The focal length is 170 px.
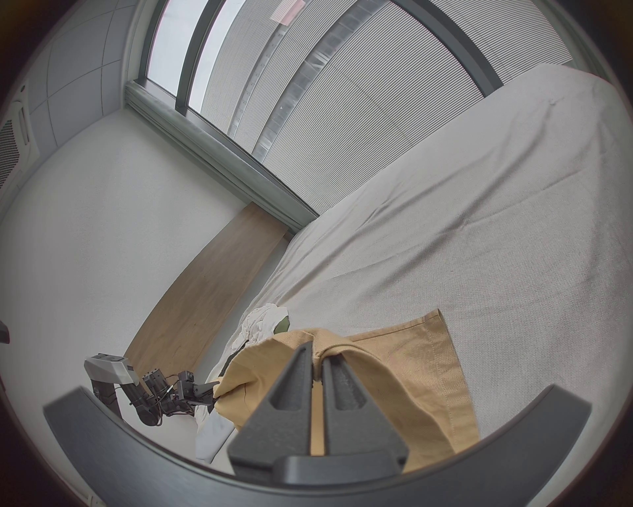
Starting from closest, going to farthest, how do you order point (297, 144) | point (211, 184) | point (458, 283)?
point (458, 283), point (297, 144), point (211, 184)

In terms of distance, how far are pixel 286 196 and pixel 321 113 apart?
0.609 meters

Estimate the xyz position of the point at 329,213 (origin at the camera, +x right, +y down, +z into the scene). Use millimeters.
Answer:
(88, -250, 1025)

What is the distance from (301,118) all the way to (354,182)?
0.523m

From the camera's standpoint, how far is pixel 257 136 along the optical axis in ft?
3.471

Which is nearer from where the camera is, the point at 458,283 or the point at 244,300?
the point at 458,283

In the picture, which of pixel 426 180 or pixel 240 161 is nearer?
pixel 426 180

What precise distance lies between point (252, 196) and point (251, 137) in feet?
1.473

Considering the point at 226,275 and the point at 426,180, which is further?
the point at 226,275

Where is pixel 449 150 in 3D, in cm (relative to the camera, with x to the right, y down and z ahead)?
(39.8, -30.8, 37.7)

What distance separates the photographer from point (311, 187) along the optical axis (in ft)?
3.952

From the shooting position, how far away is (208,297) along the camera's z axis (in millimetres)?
922

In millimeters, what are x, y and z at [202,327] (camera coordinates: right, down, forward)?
(-657, 424, 837)

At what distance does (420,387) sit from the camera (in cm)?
13.4

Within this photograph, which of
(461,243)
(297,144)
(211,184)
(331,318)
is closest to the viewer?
(461,243)

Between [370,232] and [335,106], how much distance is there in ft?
2.690

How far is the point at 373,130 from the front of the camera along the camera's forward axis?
0.786 metres

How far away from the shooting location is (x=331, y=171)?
1.056m

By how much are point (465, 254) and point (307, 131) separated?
108.5 centimetres

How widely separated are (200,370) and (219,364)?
20.5 centimetres

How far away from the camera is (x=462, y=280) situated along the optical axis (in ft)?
0.582

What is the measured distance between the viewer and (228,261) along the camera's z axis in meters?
1.074

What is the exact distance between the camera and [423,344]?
0.167 m
